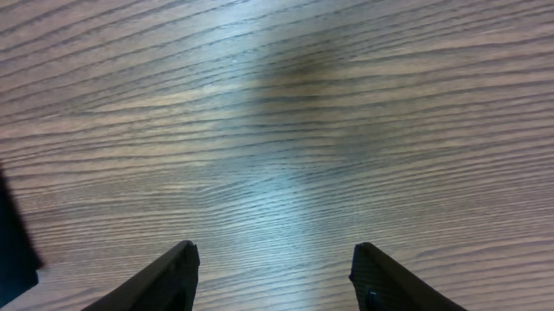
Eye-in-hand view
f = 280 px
alignment offset from the tool axis to the black fabric @ (20,262) ... 22.2 centimeters left, 11.5 centimeters down.
the black fabric @ (20,262) forward distance from tips along the tool axis ... 10.8 centimeters.
